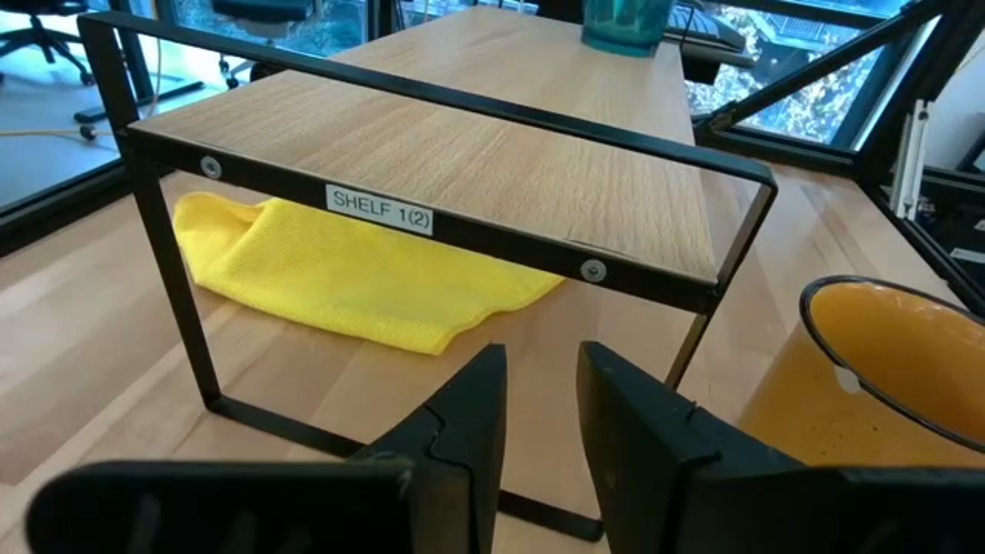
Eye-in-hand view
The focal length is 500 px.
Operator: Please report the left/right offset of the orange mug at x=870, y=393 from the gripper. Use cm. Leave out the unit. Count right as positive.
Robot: 12.7
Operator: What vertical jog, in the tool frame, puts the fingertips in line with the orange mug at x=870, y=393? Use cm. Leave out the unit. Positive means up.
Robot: -4.5
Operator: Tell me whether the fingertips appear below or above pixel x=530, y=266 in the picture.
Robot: Below
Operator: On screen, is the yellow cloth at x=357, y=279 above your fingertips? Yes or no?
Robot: Yes
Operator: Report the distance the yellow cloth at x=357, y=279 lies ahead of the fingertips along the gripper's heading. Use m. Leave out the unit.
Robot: 0.205
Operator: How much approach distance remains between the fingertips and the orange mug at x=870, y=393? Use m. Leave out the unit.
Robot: 0.061
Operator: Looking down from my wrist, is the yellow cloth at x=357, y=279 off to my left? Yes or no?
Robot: Yes
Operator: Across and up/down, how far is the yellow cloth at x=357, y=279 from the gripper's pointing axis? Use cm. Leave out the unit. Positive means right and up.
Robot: -10.0, -5.2
